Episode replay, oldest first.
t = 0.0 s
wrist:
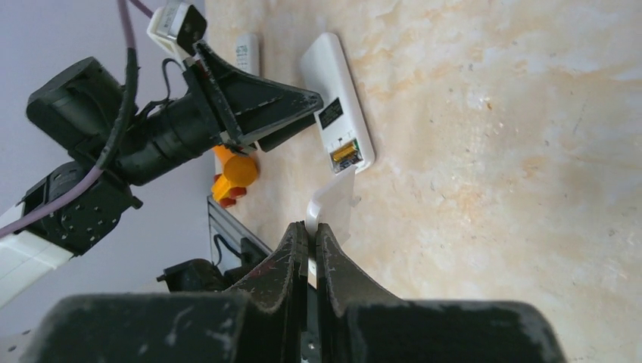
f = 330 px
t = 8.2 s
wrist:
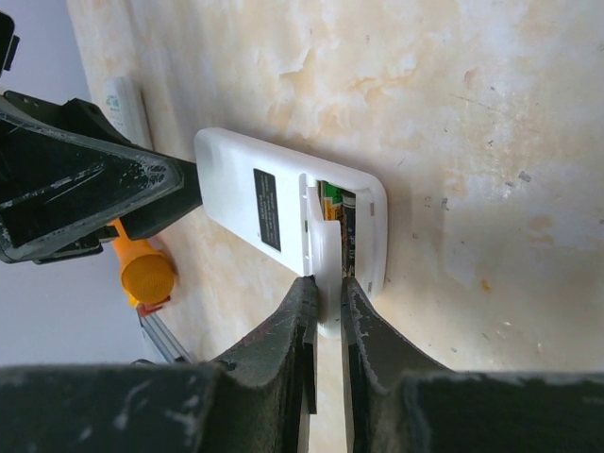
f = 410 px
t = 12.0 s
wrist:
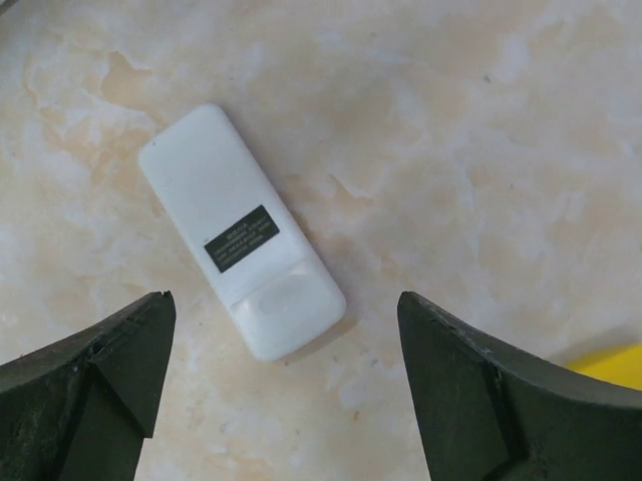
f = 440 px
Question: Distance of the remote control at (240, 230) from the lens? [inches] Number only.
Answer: 8.5

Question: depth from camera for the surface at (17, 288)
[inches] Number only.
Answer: 9.7

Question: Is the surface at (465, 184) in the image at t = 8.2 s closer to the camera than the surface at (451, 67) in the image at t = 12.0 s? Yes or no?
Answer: Yes

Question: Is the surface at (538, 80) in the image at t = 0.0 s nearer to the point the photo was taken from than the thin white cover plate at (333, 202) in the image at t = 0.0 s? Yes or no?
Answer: No

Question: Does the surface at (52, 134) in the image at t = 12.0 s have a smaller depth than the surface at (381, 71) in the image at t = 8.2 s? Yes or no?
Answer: No

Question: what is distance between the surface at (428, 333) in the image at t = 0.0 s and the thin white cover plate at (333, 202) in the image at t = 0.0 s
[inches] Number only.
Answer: 4.4

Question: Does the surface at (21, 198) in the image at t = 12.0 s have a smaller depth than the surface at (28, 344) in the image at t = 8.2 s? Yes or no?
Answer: Yes

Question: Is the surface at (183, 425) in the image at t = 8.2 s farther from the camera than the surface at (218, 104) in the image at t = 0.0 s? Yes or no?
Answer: No

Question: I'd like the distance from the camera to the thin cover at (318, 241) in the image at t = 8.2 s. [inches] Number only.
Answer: 5.3

